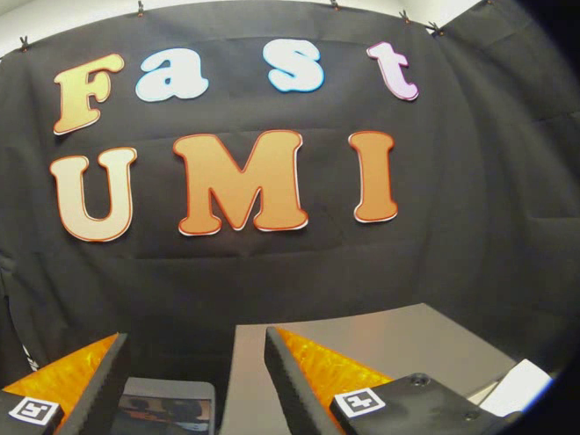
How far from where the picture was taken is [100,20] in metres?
0.723

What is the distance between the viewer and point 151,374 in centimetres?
78.7

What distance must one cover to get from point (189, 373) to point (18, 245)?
2.610 ft

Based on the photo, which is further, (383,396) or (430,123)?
(430,123)

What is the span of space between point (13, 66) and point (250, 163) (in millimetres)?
1144

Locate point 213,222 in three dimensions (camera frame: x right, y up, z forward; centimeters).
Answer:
(-20.9, -1.7, 77.0)

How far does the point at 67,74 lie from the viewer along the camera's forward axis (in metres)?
0.709

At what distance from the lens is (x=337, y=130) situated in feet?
2.746

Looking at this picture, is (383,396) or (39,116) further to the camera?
(39,116)

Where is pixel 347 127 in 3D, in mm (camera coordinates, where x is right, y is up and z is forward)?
(194, 308, 845)

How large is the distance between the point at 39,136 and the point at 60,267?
22.08 inches

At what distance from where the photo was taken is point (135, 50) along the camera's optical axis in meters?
0.757

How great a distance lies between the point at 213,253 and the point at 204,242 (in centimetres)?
4.6

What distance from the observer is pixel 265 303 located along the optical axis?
82.2 centimetres

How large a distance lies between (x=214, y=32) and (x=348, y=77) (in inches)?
19.44

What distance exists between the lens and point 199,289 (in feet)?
2.568

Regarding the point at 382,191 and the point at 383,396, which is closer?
the point at 383,396

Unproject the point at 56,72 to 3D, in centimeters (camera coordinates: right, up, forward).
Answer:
(-82.3, 67.4, 69.7)

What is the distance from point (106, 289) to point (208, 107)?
0.734 m

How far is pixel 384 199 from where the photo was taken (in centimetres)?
86.5

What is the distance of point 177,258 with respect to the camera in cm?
76.3
